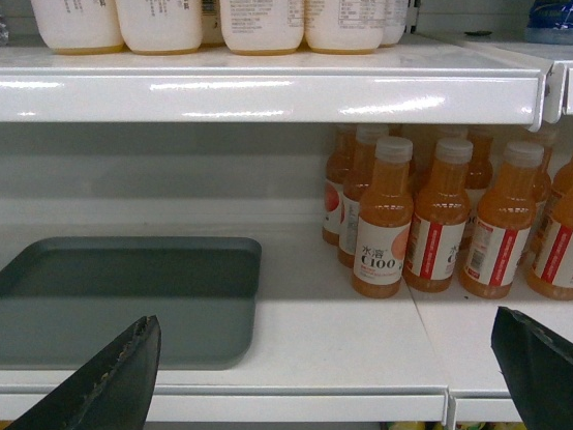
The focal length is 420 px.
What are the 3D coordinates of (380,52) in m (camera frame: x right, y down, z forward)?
(0.082, -0.141, 0.369)

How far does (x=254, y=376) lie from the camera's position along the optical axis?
0.41m

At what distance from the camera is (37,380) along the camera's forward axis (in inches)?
15.99

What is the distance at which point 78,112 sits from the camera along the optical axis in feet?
0.88

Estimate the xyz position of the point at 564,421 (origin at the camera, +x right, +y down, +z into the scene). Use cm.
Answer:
(5.3, 3.9, 7.8)

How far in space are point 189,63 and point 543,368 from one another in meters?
0.27

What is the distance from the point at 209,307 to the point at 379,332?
0.663ft

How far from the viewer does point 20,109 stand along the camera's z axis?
266mm

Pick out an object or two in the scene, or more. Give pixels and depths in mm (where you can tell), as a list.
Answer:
- shelf (341, 331): 473 mm
- silver tray (115, 299)

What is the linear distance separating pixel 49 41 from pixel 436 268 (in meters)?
0.47

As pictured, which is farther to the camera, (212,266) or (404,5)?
(212,266)

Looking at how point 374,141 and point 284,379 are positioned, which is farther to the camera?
point 374,141

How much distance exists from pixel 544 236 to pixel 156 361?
1.794 ft

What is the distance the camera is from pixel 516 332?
0.09m

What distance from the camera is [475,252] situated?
0.52m

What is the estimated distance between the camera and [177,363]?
0.41 m

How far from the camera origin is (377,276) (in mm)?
516

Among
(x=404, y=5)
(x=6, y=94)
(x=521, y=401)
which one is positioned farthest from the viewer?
(x=404, y=5)
